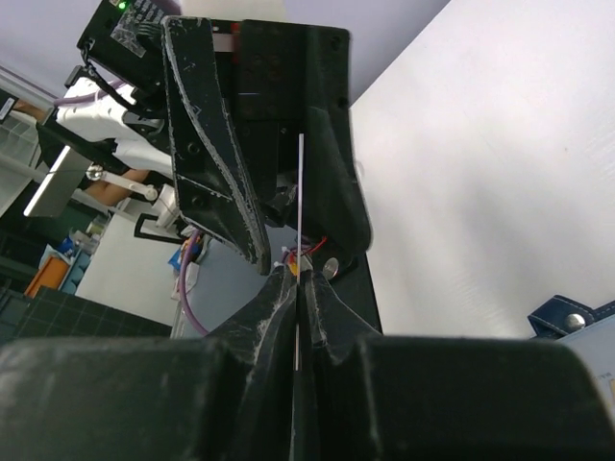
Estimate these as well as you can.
Depth of point (258,181) from the viewer?
A. 201.1 centimetres
B. 96.8 centimetres
C. 22.4 centimetres
D. 46.6 centimetres

C

depth from camera for point (380,94)
A. 19.9 centimetres
B. 34.0 centimetres
C. 58.1 centimetres

C

Which is nearer in depth, point (59,63) or point (216,223)?
A. point (216,223)
B. point (59,63)

A

how far between point (59,63) and point (198,295)
A. 23.4 centimetres
B. 107.6 centimetres
C. 50.1 centimetres
D. 10.9 centimetres

C

Measure how much further back point (18,269) is relative to point (198,295).
A. 172.9 centimetres
B. 338.6 centimetres
C. 663.1 centimetres
D. 1298.4 centimetres

A

Not the pixel distance, the real one: how far is point (380,94) from point (258,181)?
A. 76.8 centimetres
B. 251.8 centimetres
C. 139.1 centimetres
D. 42.4 centimetres

D

